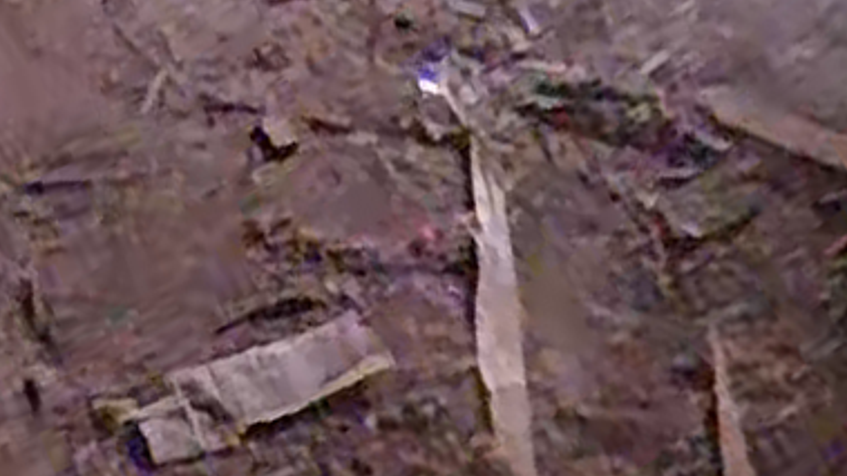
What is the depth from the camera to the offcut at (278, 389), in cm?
88.1
